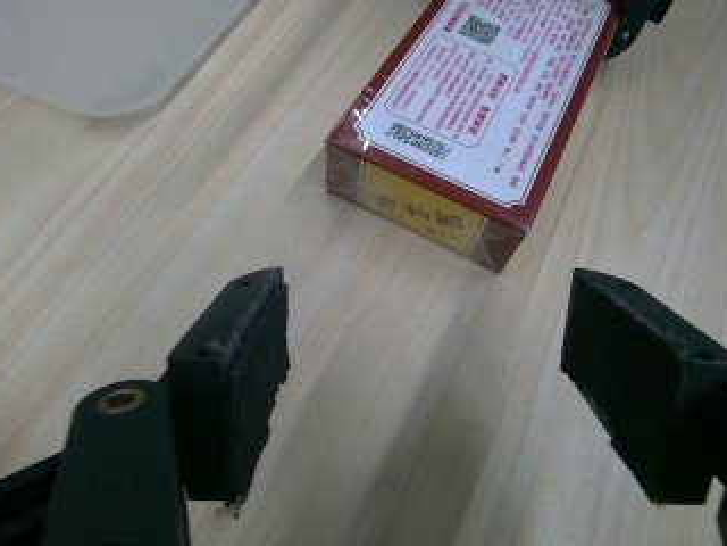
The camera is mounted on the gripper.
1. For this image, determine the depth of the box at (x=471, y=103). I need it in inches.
Its depth is about 5.6 inches.
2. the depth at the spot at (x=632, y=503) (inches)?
Roughly 4.8 inches.
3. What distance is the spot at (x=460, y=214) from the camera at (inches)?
5.3 inches.
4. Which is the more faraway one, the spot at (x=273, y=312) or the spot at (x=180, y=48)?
The spot at (x=180, y=48) is deeper.
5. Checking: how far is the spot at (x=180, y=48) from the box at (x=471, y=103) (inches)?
Best guess: 4.1 inches.
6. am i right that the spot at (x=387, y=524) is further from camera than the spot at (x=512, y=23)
no
